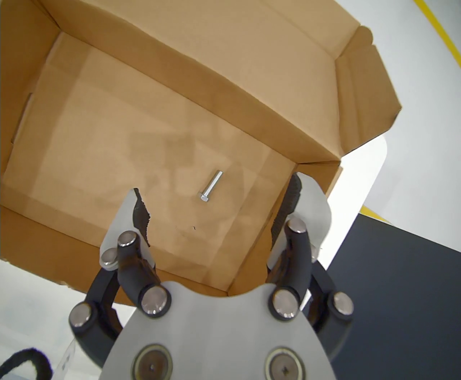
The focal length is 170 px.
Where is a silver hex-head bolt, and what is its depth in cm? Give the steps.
Position in the image: (210, 186)
Edges: (201, 199), (217, 170)
Size in the image = √((217 − 201)² + (199 − 170)²) = 33 px
Real size ≈ 3.9 cm
Distance = focal length × real size / size in the image = 170 × 3.9 / 33 = 20.1 cm
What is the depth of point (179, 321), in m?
0.053
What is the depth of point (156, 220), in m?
0.210
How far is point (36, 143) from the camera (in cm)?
17.7
